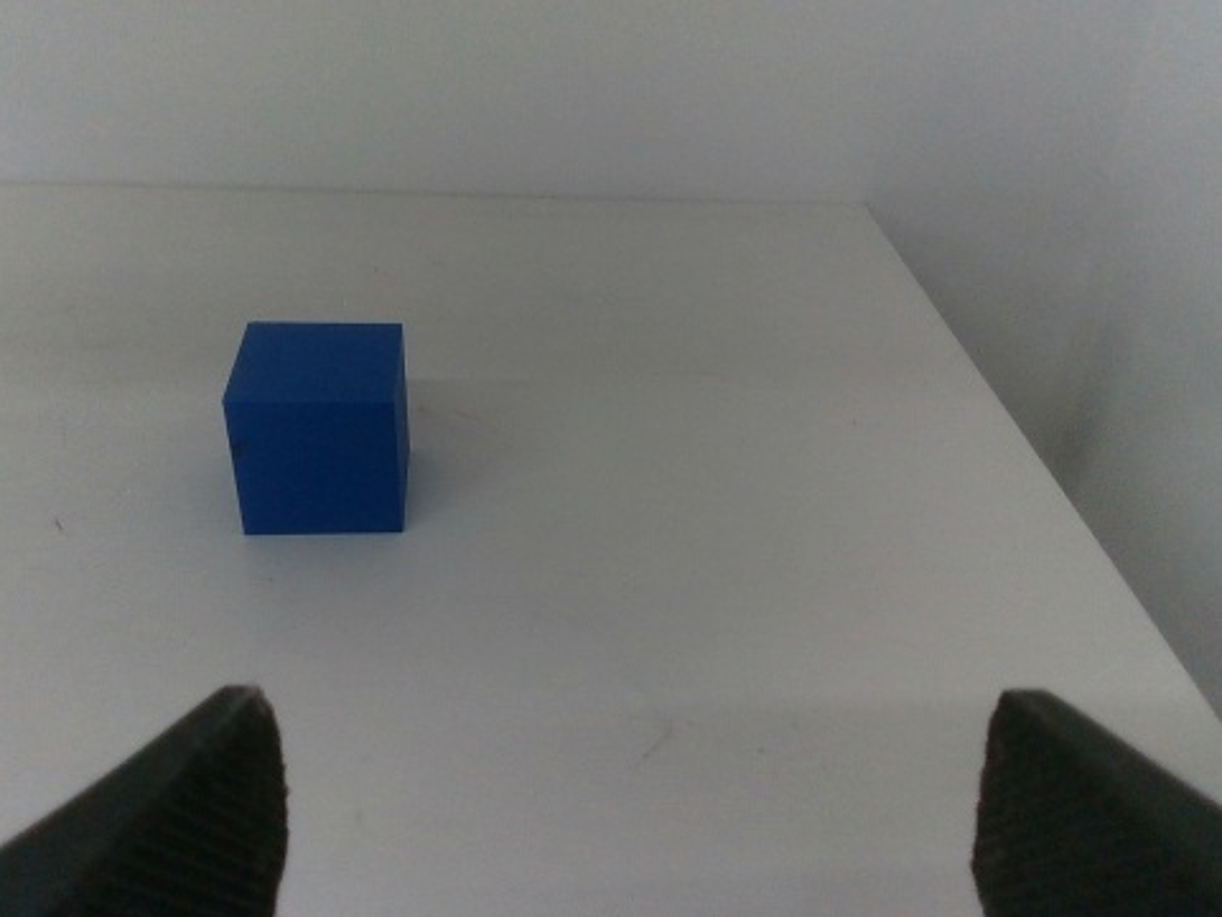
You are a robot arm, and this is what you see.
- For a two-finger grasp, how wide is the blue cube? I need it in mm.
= 54
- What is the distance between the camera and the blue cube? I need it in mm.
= 353
